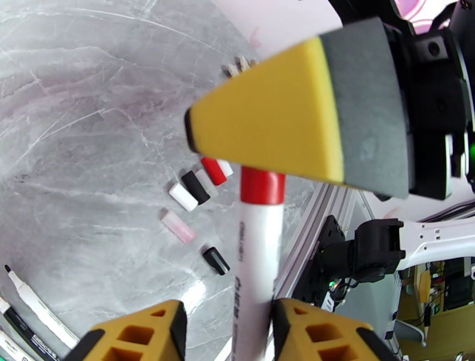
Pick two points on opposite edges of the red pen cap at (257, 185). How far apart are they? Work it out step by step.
Real size ≈ 1.4 cm
Endpoints: (240, 185), (285, 187)
Size in pixels = √((285 − 240)² + (187 − 185)²) = 45 px
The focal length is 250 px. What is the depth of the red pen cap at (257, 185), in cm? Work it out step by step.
Distance from the camera = focal length × real size ÷ size in pixels = 250 × 1.4 ÷ 45 = 7.8 cm
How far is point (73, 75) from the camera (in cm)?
22.0
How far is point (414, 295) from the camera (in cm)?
122.5
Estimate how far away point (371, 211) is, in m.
0.641
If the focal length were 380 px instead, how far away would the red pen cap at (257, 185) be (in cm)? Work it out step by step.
Distance from the camera = focal length × real size ÷ size in pixels = 380 × 1.4 ÷ 45 = 11.8 cm
